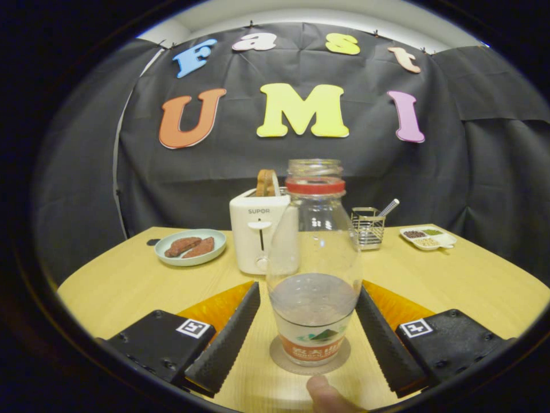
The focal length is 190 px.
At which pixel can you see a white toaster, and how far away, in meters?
[257, 235], 0.324 meters

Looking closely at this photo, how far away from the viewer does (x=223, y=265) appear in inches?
15.78

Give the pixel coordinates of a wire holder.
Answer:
[368,228]

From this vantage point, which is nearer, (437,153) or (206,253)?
(206,253)

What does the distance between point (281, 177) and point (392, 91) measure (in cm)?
69.6

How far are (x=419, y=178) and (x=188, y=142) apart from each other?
968mm

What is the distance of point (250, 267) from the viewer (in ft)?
1.143

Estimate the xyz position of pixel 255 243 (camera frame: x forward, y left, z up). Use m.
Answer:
(0.329, 0.037, -0.075)

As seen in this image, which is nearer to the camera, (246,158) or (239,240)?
(239,240)

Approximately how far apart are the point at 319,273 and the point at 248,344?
0.628 feet

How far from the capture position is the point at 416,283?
0.256m

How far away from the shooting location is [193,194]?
693 millimetres

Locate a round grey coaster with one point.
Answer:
(284,360)

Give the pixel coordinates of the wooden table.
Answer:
[466,281]

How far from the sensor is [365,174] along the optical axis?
624 millimetres

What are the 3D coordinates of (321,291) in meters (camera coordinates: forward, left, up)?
(0.092, -0.024, -0.054)

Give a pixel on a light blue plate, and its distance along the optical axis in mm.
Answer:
[190,247], 477 mm

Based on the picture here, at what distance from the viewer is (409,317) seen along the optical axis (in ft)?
0.215

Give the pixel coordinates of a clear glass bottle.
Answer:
(314,252)

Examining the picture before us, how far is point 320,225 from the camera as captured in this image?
97 millimetres

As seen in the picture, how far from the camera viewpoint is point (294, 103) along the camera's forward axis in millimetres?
625

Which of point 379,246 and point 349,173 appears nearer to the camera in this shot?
point 379,246

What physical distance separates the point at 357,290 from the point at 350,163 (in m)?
0.617
